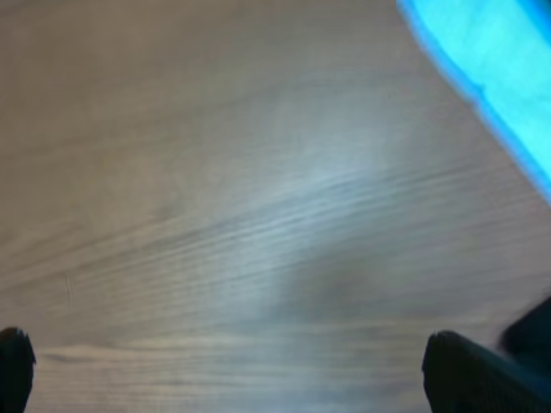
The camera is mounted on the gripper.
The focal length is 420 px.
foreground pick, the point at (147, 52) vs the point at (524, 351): The point at (524, 351).
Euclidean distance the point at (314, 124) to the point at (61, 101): 26.6 centimetres.
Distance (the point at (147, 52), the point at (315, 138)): 19.3 centimetres.
